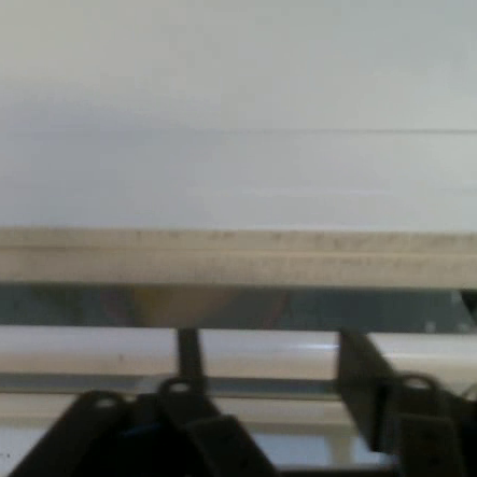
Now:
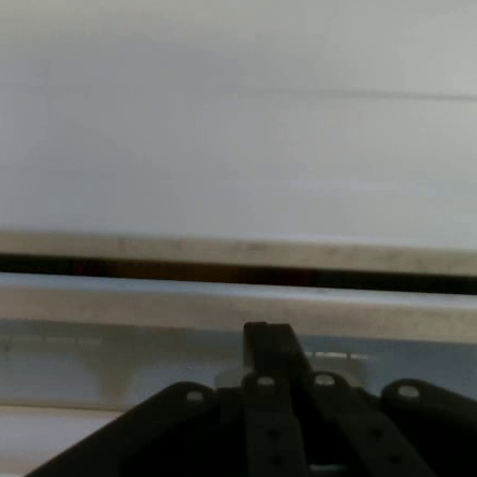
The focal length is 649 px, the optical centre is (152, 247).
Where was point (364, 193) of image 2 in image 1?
[298, 195]
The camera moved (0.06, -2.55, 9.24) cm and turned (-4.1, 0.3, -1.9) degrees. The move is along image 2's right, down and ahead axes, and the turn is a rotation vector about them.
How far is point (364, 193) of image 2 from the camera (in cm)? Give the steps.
In image 1: (298, 195)
Lens distortion: small
Without the rotation = (298, 195) rotated by (4.1, -0.3, 1.9) degrees = (298, 153)
Disparity in x = 298 − 364 = -66 px
Pixels from centre = 298 − 152 = 146 px
Depth = (focal length × move right − pixels from centre × move ahead) ÷ disparity = (649 × 0.06 − 146 × 9.24) ÷ (-66) = (38.94 − 1349.04) ÷ (-66) = -1310.1 ÷ (-66) = 19.8 cm
